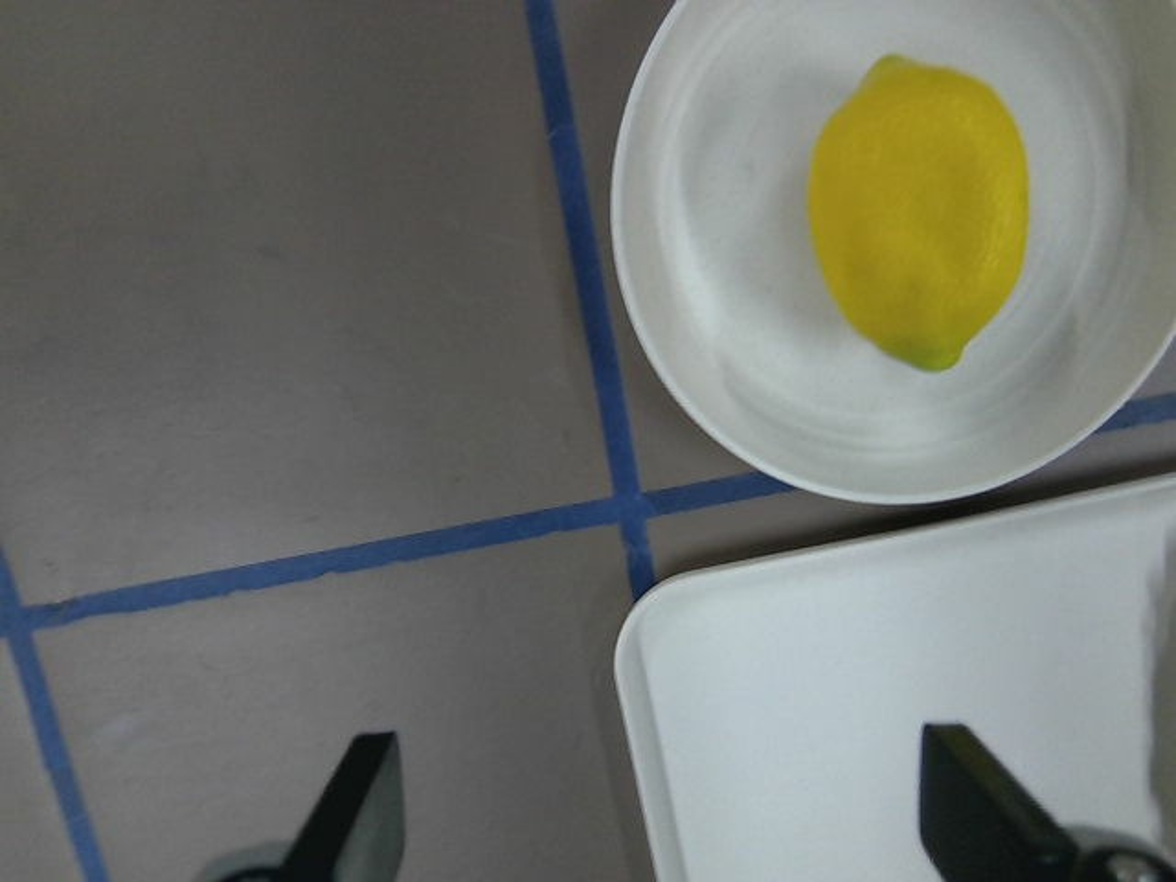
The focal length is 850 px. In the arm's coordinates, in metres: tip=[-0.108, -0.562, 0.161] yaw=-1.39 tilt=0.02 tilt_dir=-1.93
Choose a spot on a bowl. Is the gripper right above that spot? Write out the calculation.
Bowl: at (745, 335)
Going straight down, the gripper lands at: (617, 543)
Offset right in the image ≈ 0.045 m
Offset up in the image ≈ 0.076 m
Image right, in the arm's axes = (cos(yaw), sin(yaw)) = (cos(-1.39), sin(-1.39)) = (0.180, -0.984)
Image up, in the arm's axes = (-sin(yaw), cos(yaw)) = (0.984, 0.180)
Move = offset right × image right + offset up × image up = 0.045 × (0.180, -0.984) + 0.076 × (0.984, 0.180) = (0.083, -0.031) m
New position = tip + move = (-0.108, -0.562) + (0.083, -0.031) = (-0.025, -0.593) m
Length of the move = √(0.083² + (-0.031)²) = 0.089 m
Lined up (within 0.02 m)? 0.089 ≥ 0.02, so no
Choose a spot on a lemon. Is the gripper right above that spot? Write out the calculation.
Lemon: at (921, 169)
Going straight down, the gripper lands at: (617, 543)
Offset right in the image ≈ 0.083 m
Offset up in the image ≈ 0.121 m
Image right, in the arm's axes = (cos(yaw), sin(yaw)) = (cos(-1.39), sin(-1.39)) = (0.180, -0.984)
Image up, in the arm's axes = (-sin(yaw), cos(yaw)) = (0.984, 0.180)
Move = offset right × image right + offset up × image up = 0.083 × (0.180, -0.984) + 0.121 × (0.984, 0.180) = (0.134, -0.060) m
New position = tip + move = (-0.108, -0.562) + (0.134, -0.060) = (0.026, -0.622) m
Length of the move = √(0.134² + (-0.060)²) = 0.147 m
Lined up (within 0.02 m)? 0.147 ≥ 0.02, so no
